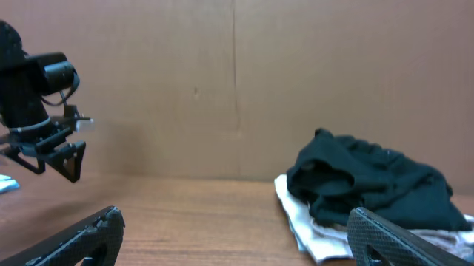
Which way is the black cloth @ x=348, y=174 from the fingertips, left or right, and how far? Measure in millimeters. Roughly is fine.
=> For the black cloth: 172 millimeters right.
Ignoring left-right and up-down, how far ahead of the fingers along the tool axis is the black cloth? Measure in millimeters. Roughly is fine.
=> The black cloth: 235 millimeters.
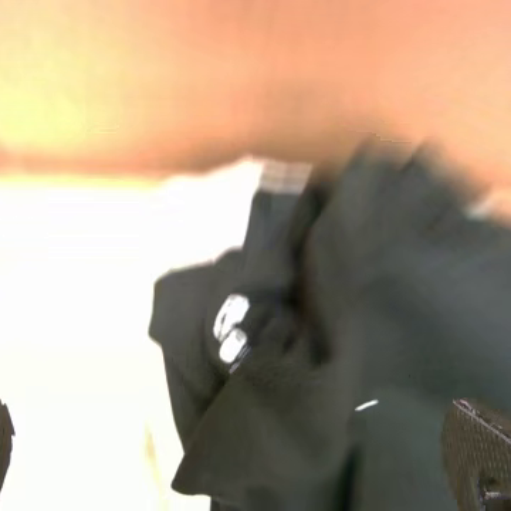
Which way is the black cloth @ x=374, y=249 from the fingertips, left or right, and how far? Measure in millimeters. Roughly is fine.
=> For the black cloth: 83 millimeters right.
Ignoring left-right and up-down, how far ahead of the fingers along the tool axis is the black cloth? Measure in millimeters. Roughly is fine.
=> The black cloth: 166 millimeters.
